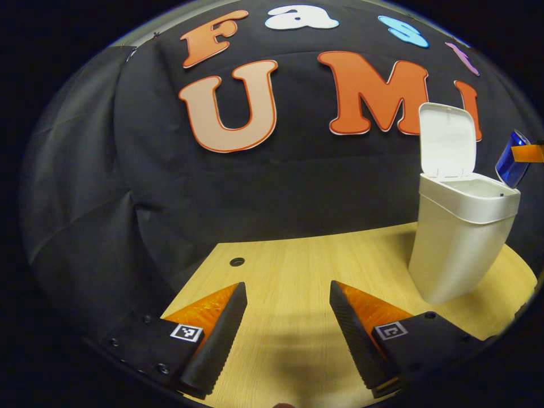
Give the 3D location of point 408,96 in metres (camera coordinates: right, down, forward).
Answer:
(0.399, -0.377, 0.333)

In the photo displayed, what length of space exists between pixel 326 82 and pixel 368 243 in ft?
1.914

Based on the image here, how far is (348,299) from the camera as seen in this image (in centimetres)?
10.6

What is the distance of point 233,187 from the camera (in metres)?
0.588

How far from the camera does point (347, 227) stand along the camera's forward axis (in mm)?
615

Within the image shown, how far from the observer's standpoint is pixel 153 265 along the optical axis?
61.9cm

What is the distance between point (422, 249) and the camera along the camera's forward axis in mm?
281

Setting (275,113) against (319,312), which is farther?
(275,113)

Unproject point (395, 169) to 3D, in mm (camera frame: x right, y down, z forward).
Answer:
(396, -131, 482)

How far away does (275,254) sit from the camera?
1.930 feet

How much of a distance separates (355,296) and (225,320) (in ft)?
0.304

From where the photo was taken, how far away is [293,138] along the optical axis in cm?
48.8

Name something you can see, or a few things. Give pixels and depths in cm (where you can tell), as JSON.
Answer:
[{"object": "wooden desk", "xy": [293, 266], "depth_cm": 50.5}, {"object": "white garbage bin", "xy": [458, 237]}, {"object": "blue pop can", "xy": [511, 159]}]

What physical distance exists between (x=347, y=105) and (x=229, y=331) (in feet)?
1.874

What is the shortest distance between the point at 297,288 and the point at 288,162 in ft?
1.314

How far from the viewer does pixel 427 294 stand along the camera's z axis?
227 mm

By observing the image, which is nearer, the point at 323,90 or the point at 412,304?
the point at 412,304
